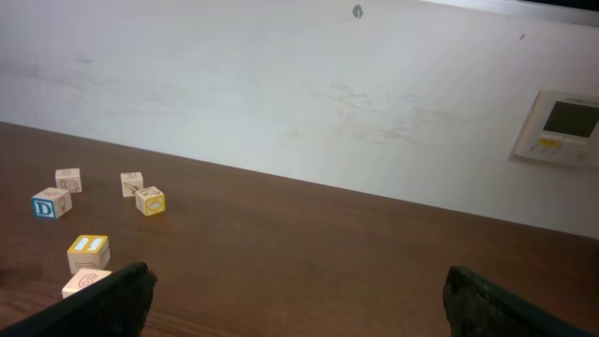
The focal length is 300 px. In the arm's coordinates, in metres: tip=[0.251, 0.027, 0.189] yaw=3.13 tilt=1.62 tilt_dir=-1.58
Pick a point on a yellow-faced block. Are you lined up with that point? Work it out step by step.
Yellow-faced block: pixel (88, 253)
Spot straight below the gripper: below the picture
Gap right in the picture ≈ -0.202 m
Gap up in the picture ≈ 0.189 m
Picture right, in the arm's axes = (cos(yaw), sin(yaw)) = (cos(3.13), sin(3.13)) = (-1.000, 0.012)
Picture up, in the arm's axes = (-sin(yaw), cos(yaw)) = (-0.012, -1.000)
Move = gap right * picture right + gap up * picture up = -0.202 * (-1.000, 0.012) + 0.189 * (-0.012, -1.000) = (0.200, -0.191) m
Goal = tip + move = (0.251, 0.027) + (0.200, -0.191) = (0.451, -0.164) m
Distance to move = sqrt(0.200^2 + (-0.191)^2) = 0.277 m
Lined up (within 0.02 m)? 0.277 >= 0.02, so no
